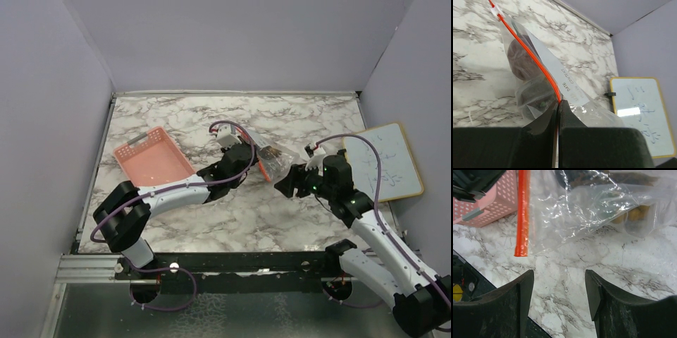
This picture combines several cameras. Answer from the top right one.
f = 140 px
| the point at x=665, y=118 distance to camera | 52 centimetres |
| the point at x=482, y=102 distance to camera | 26 centimetres |
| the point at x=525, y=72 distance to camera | 18 centimetres |
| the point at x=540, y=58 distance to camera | 17 centimetres |
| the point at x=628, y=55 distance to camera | 69 centimetres |
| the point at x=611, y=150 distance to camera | 3 centimetres |
